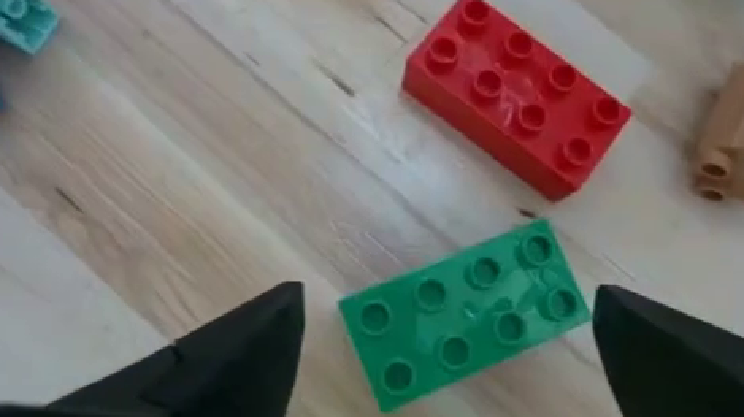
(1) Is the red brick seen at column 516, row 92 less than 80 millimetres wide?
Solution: yes
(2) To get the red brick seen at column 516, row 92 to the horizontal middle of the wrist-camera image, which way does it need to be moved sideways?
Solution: left
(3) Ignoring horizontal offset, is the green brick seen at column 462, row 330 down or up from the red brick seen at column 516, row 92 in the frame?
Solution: down
